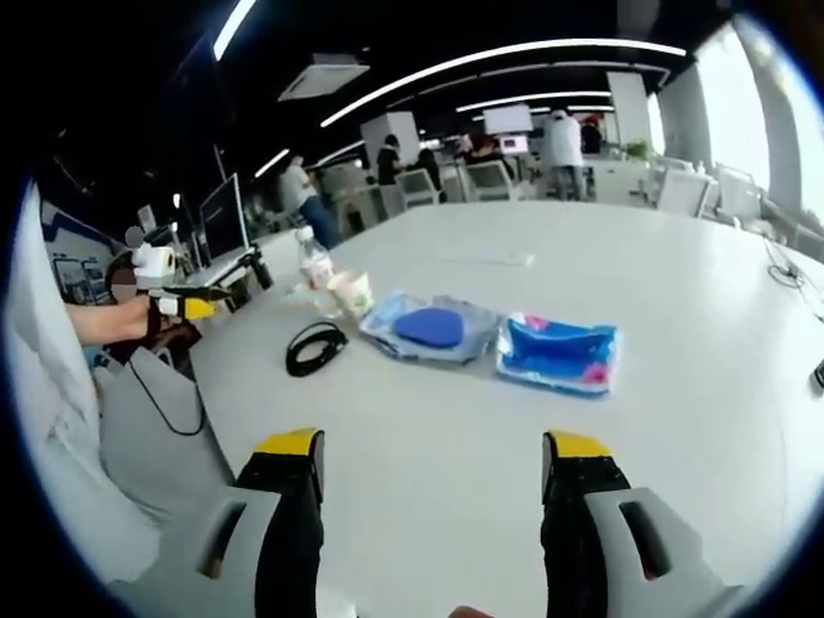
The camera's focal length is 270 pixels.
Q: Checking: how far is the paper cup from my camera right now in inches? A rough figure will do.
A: 16 in
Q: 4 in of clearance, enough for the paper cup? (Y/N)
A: Y
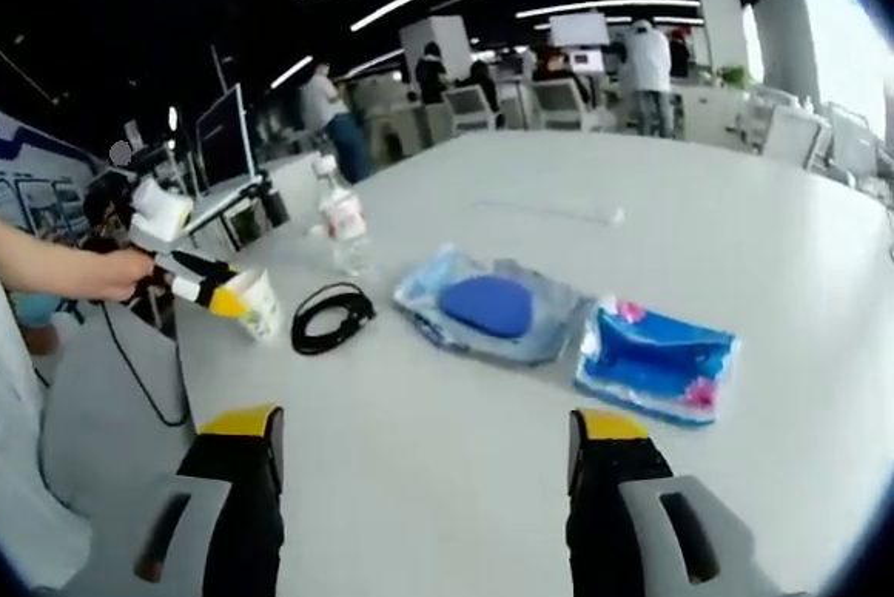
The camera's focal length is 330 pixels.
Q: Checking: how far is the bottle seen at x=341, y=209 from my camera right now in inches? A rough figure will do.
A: 17 in
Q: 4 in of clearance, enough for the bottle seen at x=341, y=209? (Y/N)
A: Y
